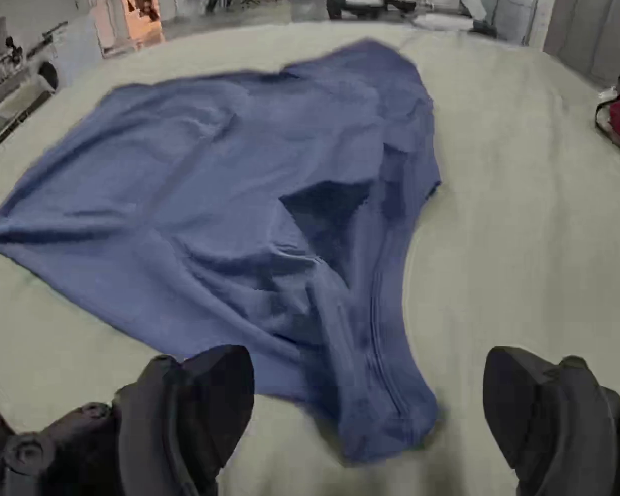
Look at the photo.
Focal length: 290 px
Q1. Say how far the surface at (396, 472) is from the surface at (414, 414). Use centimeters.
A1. 3.1 cm

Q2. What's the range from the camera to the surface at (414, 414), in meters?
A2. 0.119 m

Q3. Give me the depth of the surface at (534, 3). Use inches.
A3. 58.2 in

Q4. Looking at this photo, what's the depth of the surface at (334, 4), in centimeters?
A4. 262.5 cm

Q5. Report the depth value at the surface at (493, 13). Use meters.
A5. 2.324 m

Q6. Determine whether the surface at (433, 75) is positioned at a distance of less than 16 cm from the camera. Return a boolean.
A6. False

